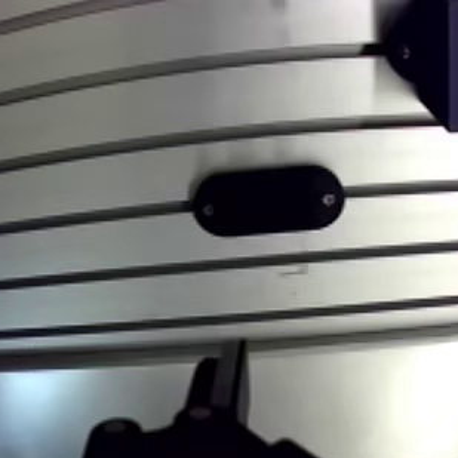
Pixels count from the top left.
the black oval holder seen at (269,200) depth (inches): 15.0
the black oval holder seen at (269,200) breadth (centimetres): 4.5
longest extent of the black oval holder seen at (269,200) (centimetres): 10.5
